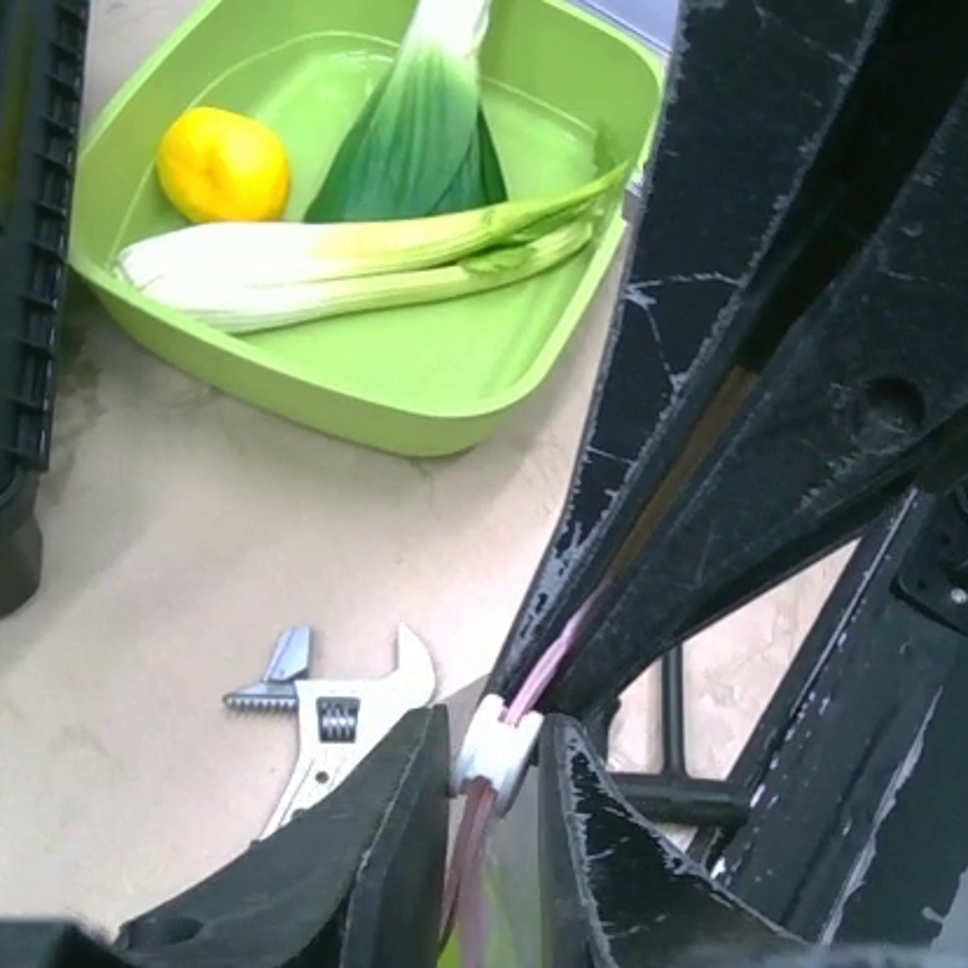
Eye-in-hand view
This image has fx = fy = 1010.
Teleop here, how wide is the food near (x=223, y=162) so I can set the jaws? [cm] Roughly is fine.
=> around 7 centimeters
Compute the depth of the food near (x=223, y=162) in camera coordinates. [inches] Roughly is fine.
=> around 22 inches
